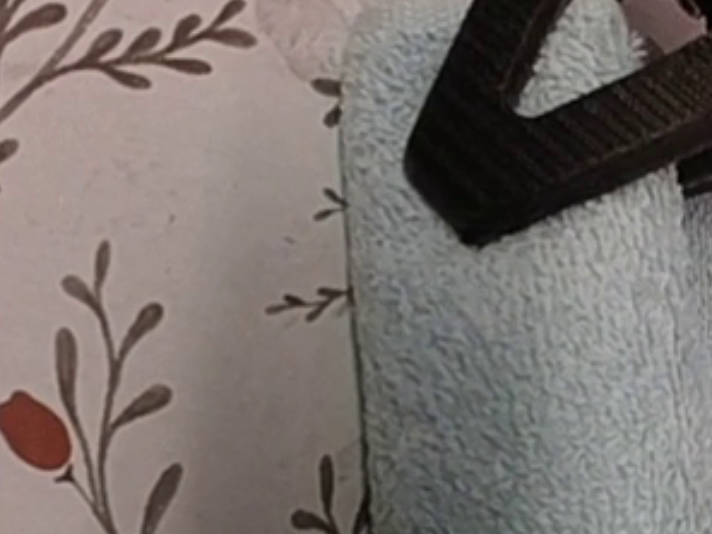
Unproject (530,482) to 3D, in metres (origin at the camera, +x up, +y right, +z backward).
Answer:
(-0.026, 0.021, -0.094)

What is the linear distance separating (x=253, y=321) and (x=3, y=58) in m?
0.049

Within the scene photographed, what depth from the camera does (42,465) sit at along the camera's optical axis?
3.59 inches

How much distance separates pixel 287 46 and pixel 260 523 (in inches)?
2.72

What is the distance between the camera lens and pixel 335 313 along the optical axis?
0.377ft

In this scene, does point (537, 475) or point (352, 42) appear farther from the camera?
point (352, 42)

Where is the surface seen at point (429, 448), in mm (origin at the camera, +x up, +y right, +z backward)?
(-23, 9, -102)

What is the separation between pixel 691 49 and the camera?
0.090 metres

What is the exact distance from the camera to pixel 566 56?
106 millimetres

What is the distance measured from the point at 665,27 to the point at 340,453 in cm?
12.3

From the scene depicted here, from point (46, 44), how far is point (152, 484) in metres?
0.060

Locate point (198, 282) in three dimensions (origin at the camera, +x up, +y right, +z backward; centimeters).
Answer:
(-0.2, -2.1, -10.6)

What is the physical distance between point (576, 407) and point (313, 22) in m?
0.071

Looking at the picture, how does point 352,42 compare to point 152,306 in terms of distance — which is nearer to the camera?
point 152,306

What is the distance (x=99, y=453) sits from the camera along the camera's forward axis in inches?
3.73

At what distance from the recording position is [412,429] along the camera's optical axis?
0.104 m

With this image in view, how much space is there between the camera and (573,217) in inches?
3.94

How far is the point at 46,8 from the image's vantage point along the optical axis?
105 millimetres

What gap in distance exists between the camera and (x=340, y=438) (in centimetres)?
11.1

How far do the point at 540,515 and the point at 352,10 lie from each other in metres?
0.083
